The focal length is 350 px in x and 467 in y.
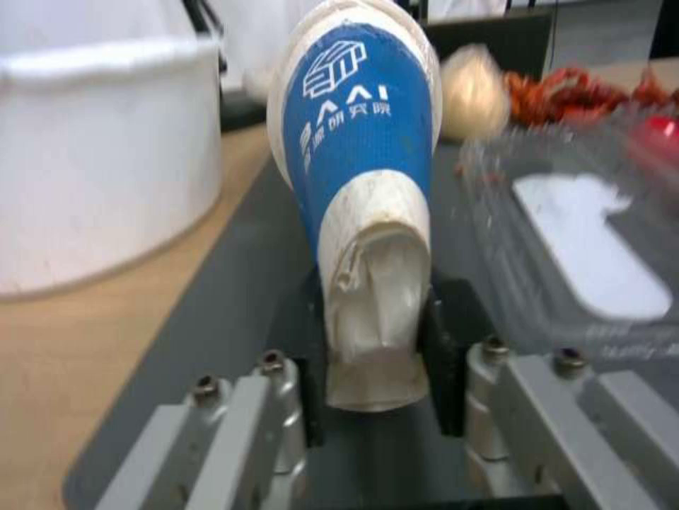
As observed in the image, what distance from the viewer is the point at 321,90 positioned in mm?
124

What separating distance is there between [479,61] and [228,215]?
254mm

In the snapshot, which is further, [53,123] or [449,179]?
[449,179]

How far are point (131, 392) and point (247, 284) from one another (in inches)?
2.75

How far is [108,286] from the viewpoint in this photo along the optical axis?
211 mm

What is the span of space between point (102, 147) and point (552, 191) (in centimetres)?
27.2

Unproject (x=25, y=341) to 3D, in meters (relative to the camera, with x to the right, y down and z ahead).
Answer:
(-0.164, 0.031, 0.179)

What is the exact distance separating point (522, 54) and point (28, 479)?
2.028ft

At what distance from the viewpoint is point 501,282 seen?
0.16m

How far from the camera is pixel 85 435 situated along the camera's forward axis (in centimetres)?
13.2

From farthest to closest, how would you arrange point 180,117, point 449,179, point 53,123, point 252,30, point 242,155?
point 252,30, point 242,155, point 449,179, point 180,117, point 53,123

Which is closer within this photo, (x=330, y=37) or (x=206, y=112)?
(x=330, y=37)

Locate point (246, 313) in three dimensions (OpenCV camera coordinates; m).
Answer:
(-0.047, 0.019, 0.176)

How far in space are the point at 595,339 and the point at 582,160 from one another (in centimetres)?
16.0

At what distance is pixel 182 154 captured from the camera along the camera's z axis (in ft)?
0.76

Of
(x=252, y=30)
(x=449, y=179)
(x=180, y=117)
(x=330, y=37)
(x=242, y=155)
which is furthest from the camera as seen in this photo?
(x=252, y=30)

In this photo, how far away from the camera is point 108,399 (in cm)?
14.4

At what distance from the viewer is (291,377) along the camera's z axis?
0.272 ft

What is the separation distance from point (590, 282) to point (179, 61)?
0.23 m

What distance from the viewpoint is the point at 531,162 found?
0.26m

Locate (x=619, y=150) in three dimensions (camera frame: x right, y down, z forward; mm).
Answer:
(190, -57, 229)

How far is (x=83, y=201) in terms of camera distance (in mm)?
192
